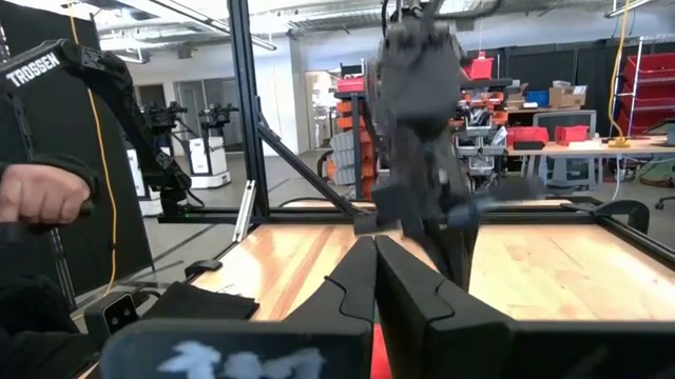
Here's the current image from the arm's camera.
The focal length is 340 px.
Point <75, 245> lies at roughly 2.17m from the camera.
Seen from the camera, point <644, 188> lies at a depth of 3.44m.
The actual distance between point <644, 188> and point <391, 331> is close to 4.56m.
Point <591, 70> and point <349, 107> are 2.90m apart.
The camera sees point <591, 70> at a depth of 3.70m.
